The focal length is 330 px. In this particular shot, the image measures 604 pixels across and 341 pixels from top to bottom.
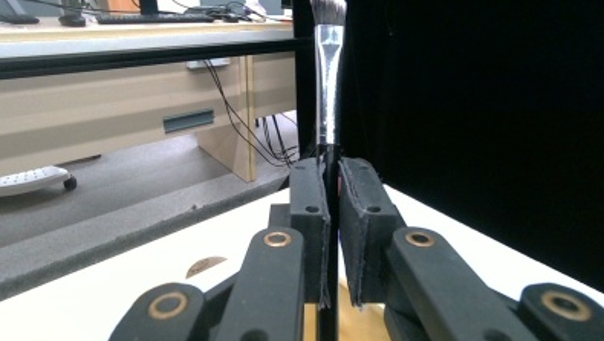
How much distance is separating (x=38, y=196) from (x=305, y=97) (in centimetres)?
133.6

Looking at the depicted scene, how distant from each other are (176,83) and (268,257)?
1320mm

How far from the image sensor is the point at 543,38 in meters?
0.814

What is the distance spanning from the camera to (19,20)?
1059mm

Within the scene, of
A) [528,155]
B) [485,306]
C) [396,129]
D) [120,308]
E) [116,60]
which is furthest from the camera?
[396,129]

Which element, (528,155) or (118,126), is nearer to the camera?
(528,155)

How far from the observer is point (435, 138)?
3.757 ft

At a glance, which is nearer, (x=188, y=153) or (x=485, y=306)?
(x=485, y=306)

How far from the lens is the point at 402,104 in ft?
3.966

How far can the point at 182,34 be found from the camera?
1.141m

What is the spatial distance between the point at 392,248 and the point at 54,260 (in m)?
1.458

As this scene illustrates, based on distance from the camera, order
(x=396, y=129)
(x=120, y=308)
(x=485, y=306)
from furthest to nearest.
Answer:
(x=396, y=129) → (x=120, y=308) → (x=485, y=306)

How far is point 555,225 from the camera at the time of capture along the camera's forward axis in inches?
36.04

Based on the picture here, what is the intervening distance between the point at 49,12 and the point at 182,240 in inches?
65.61

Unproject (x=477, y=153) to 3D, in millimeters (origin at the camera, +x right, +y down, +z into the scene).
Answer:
(545, -52, 1034)

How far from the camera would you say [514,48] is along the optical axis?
0.870m

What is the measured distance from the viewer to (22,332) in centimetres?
26.4

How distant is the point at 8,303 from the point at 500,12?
3.658 ft

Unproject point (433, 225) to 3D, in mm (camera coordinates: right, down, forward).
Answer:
(148, 62, 375)

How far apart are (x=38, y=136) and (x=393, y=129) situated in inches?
48.47

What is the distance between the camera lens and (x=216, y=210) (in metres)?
1.470

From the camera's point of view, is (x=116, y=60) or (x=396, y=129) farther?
(x=396, y=129)

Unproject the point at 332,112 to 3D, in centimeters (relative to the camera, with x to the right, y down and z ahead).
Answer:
(0.9, -1.8, 10.2)
